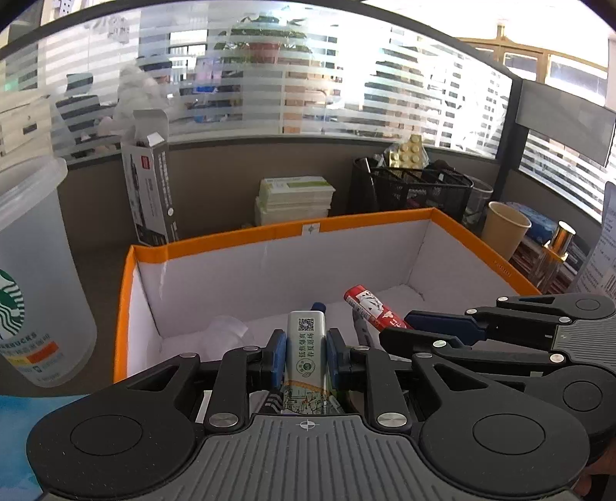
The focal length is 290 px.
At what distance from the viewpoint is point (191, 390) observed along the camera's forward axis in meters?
0.08

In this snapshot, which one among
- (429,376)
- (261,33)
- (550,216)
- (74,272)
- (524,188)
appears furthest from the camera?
(524,188)

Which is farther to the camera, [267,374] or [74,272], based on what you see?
[74,272]

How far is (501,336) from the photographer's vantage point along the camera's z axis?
0.452 ft

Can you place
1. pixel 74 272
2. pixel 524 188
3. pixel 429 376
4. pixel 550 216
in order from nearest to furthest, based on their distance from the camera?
pixel 429 376 → pixel 74 272 → pixel 550 216 → pixel 524 188

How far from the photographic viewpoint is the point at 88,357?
205 mm

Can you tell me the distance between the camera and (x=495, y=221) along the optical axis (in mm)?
347

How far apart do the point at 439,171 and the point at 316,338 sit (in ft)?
1.40

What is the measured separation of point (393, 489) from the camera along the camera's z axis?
0.04m

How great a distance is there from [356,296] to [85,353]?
0.827 feet

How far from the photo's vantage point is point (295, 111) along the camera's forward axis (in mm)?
357

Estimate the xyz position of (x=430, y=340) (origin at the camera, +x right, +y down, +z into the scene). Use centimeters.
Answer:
(6.7, 4.1, 14.5)

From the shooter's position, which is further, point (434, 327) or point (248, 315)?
point (248, 315)

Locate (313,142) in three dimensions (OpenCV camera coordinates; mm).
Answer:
(8, -177, 387)

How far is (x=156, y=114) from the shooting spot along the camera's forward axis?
0.843ft

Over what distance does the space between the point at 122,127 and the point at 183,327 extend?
0.27 m

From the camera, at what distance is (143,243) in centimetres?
35.4

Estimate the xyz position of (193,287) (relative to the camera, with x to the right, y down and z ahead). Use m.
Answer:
(-0.091, 0.017, 0.212)

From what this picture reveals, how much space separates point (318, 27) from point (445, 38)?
0.23 metres

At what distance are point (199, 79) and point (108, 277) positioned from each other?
0.27m

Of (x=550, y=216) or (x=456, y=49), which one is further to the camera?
(x=550, y=216)

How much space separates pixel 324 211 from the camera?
1.287 ft

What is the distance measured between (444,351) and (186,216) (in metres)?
0.37
